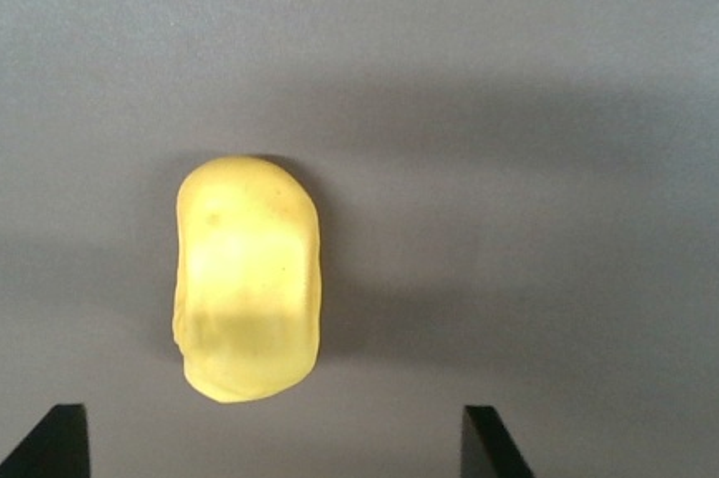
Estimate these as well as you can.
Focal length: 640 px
[request] From the tips of the fingers, how far forward along the approach axis is the potato?
[reply] 1.8 inches
[request] Checking alignment with the potato: does the arm go left or right?
[reply] left
[request] To aim straight at the potato, how far up or down in the gripper frame should the gripper travel?
[reply] up: 1.4 inches
